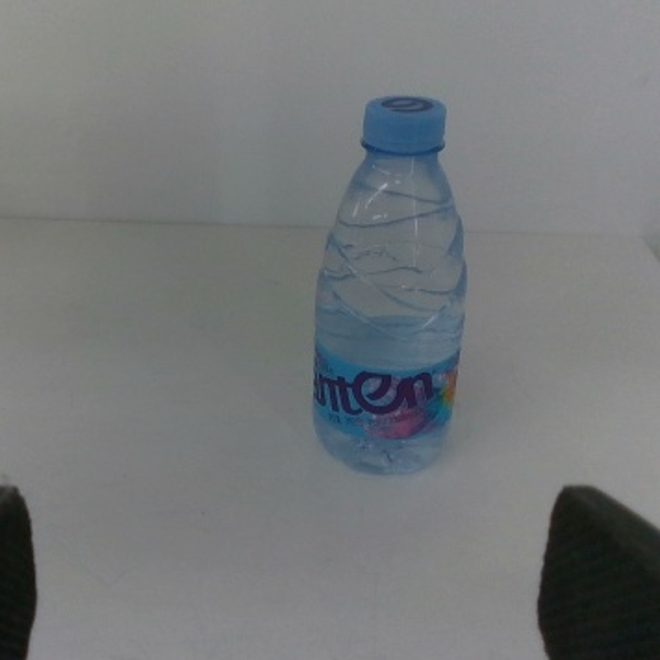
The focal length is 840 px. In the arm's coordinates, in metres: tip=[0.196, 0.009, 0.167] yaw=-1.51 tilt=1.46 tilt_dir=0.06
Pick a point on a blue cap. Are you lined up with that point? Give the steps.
Blue cap: at (403, 119)
Going straight down, the gripper lands: below the picture
Offset right in the picture ≈ 0.054 m
Offset up in the picture ≈ 0.223 m
Picture right, in the arm's axes = (cos(yaw), sin(yaw)) = (cos(-1.51), sin(-1.51)) = (0.061, -0.998)
Picture up, in the arm's axes = (-sin(yaw), cos(yaw)) = (0.998, 0.061)
Move = offset right × picture right + offset up × picture up = 0.054 × (0.061, -0.998) + 0.223 × (0.998, 0.061) = (0.226, -0.040) m
Goal = tip + move = (0.196, 0.009) + (0.226, -0.040) = (0.422, -0.031) m
Length of the move = √(0.226² + (-0.040)²) = 0.230 m
Lined up (within 0.02 m)? 0.230 ≥ 0.02, so no
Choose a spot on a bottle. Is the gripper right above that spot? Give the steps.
Bottle: at (390, 291)
Going straight down, the gripper lands: below the picture
Offset right in the picture ≈ 0.053 m
Offset up in the picture ≈ 0.221 m
Picture right, in the arm's axes = (cos(yaw), sin(yaw)) = (cos(-1.51), sin(-1.51)) = (0.061, -0.998)
Picture up, in the arm's axes = (-sin(yaw), cos(yaw)) = (0.998, 0.061)
Move = offset right × picture right + offset up × picture up = 0.053 × (0.061, -0.998) + 0.221 × (0.998, 0.061) = (0.224, -0.039) m
Goal = tip + move = (0.196, 0.009) + (0.224, -0.039) = (0.420, -0.030) m
Length of the move = √(0.224² + (-0.039)²) = 0.227 m
Lined up (within 0.02 m)? 0.227 ≥ 0.02, so no
